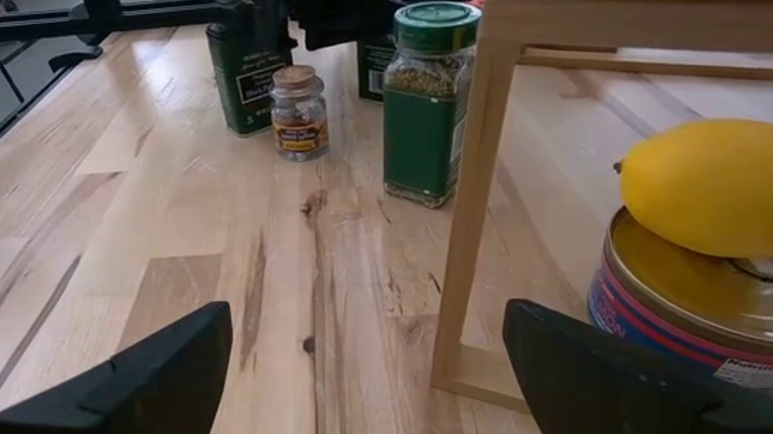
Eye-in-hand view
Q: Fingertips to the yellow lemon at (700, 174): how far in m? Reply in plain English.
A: The distance separating the yellow lemon at (700, 174) from the fingertips is 0.143 meters.
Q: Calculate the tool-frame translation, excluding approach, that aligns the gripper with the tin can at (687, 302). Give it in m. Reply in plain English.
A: The alignment correction needed for the tin can at (687, 302) in the gripper frame is 0.121 meters to the right and 0.020 meters down.
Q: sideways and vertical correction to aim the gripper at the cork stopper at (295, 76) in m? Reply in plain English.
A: Pointing the fingers straight at the cork stopper at (295, 76) calls for a shift of 0.031 meters to the left and 0.057 meters up.
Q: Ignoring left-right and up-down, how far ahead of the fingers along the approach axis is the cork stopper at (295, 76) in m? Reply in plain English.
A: To be level with the cork stopper at (295, 76), the gripper must still advance 0.237 meters.
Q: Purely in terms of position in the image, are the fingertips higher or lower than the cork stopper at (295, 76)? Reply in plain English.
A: The fingertips are lower in the image.
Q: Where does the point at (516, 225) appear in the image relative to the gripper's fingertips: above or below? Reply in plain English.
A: In the image, the point at (516, 225) is above the gripper's fingertips.
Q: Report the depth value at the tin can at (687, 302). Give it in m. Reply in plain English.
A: The range from the camera to the tin can at (687, 302) is 0.165 meters.
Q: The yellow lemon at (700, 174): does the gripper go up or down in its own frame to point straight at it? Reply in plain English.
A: For pointing at the yellow lemon at (700, 174), the required vertical shift in gripper coordinates is up.
